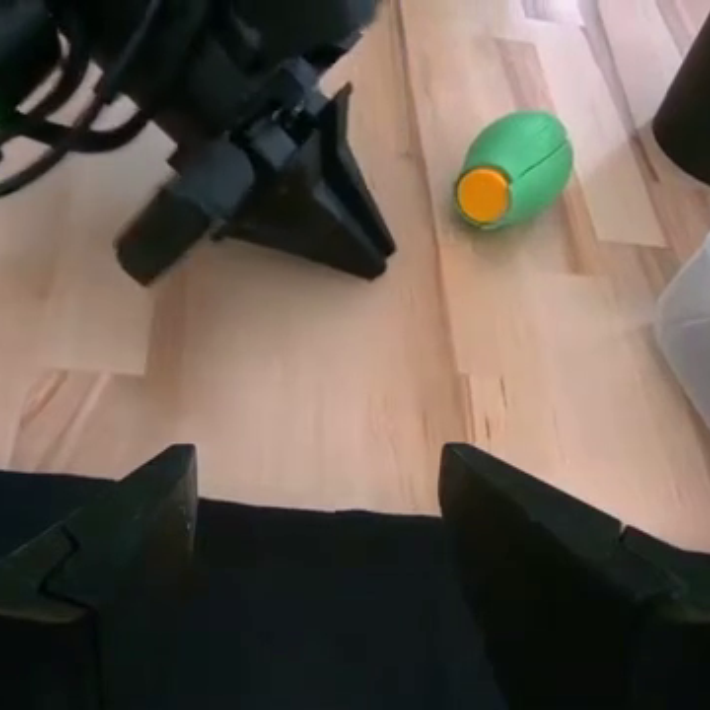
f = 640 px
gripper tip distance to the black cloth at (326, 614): 0.130 m
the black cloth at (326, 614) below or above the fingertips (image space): below
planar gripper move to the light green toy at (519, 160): 0.111 m right, 0.037 m up
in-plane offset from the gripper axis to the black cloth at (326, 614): 0.009 m right, 0.103 m down
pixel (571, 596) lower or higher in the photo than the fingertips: lower
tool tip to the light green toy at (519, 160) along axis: 0.230 m
